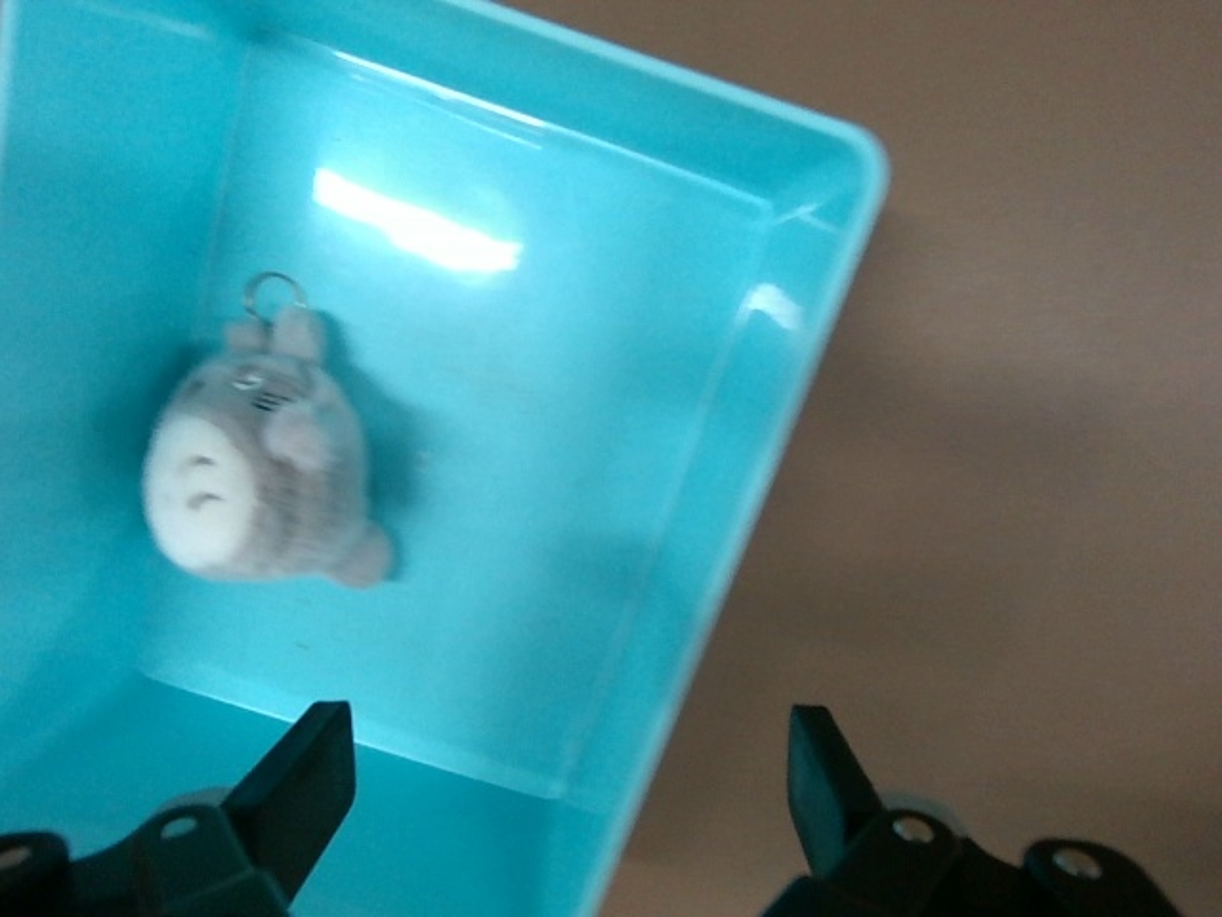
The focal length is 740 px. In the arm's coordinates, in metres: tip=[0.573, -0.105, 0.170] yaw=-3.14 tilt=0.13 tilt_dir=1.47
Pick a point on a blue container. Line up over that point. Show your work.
Blue container: at (575, 253)
Spot straight below the gripper: (599, 522)
Gap right in the picture ≈ -0.007 m
Gap up in the picture ≈ 0.116 m
Picture right, in the arm's axes = (cos(yaw), sin(yaw)) = (cos(-3.14), sin(-3.14)) = (-1.000, -0.002)
Picture up, in the arm's axes = (-sin(yaw), cos(yaw)) = (0.002, -1.000)
Move = gap right · picture right + gap up · picture up = -0.007 · (-1.000, -0.002) + 0.116 · (0.002, -1.000) = (0.007, -0.116) m
Goal = tip + move = (0.573, -0.105) + (0.007, -0.116) = (0.580, -0.221) m
Length of the move = √(0.007² + (-0.116)²) = 0.116 m
Lined up to begin with (within 0.02 m)? 0.116 ≥ 0.02, so no
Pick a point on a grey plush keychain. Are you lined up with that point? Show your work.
Grey plush keychain: at (256, 472)
Spot straight below the gripper: (599, 522)
Gap right in the picture ≈ -0.117 m
Gap up in the picture ≈ 0.040 m
Picture right, in the arm's axes = (cos(yaw), sin(yaw)) = (cos(-3.14), sin(-3.14)) = (-1.000, -0.002)
Picture up, in the arm's axes = (-sin(yaw), cos(yaw)) = (0.002, -1.000)
Move = gap right · picture right + gap up · picture up = -0.117 · (-1.000, -0.002) + 0.040 · (0.002, -1.000) = (0.117, -0.040) m
Goal = tip + move = (0.573, -0.105) + (0.117, -0.040) = (0.690, -0.145) m
Length of the move = √(0.117² + (-0.040)²) = 0.124 m
Lined up (within 0.02 m)? 0.124 ≥ 0.02, so no
